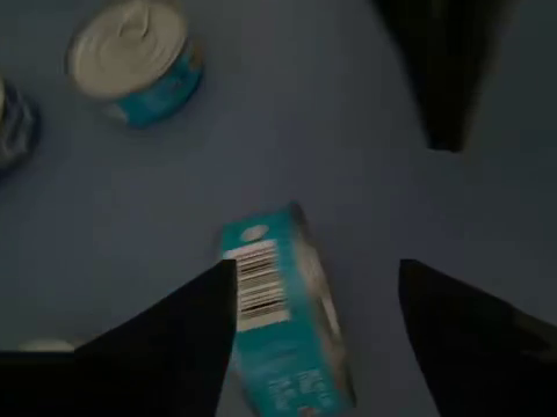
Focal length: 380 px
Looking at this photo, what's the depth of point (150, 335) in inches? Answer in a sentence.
The camera sees point (150, 335) at a depth of 2.5 in.
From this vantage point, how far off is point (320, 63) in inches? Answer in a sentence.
In camera coordinates, point (320, 63) has a depth of 9.9 in.
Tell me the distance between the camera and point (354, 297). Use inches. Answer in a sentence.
By my estimate, point (354, 297) is 7.7 in from the camera.
